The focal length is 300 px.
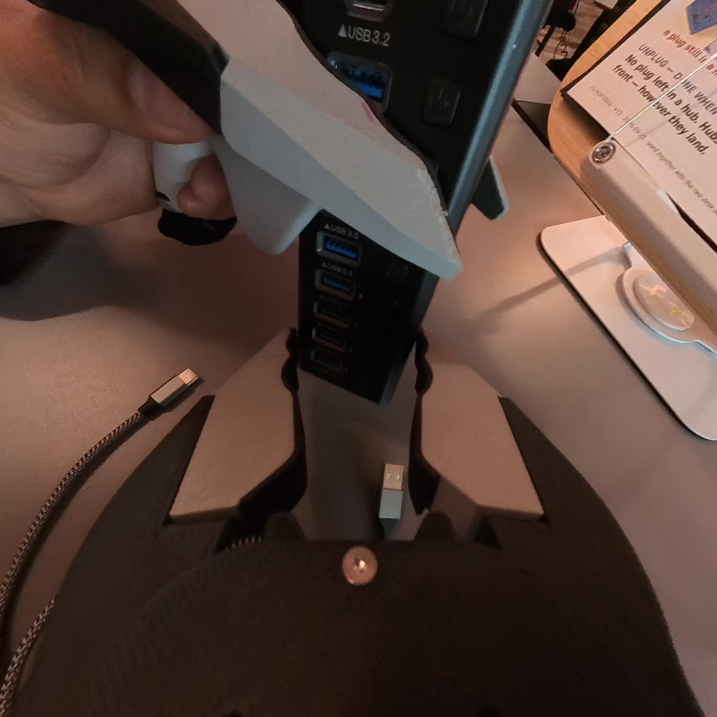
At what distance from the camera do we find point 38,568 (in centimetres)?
11.6

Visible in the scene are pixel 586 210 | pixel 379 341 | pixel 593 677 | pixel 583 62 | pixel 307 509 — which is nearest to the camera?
pixel 593 677

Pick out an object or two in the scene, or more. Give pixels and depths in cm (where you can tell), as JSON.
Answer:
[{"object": "slim silver plug", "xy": [176, 386], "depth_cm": 15.2}, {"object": "flat USB plug", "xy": [391, 496], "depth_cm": 15.4}, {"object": "braided cable", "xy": [67, 482]}, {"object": "wooden stand", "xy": [574, 70], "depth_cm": 21.2}]

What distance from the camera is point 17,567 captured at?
0.114 meters

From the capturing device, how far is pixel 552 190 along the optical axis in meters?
0.343

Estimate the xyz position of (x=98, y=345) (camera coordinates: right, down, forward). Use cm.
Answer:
(-13.5, -0.7, 15.5)

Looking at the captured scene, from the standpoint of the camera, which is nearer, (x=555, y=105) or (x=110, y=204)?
(x=110, y=204)

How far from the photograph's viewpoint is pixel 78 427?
13.9 cm

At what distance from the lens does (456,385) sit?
0.317 feet

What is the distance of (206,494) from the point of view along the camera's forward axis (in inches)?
2.53

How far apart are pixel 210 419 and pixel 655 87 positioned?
30.4cm

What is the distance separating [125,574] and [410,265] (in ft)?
0.318

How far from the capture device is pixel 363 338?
11.9cm

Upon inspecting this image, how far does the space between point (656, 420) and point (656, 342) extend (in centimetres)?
7.9

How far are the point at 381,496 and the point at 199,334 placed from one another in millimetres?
133

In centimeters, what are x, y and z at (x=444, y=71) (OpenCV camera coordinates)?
(1.8, -5.9, 6.2)

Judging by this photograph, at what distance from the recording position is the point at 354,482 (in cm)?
15.9

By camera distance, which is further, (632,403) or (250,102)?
(632,403)
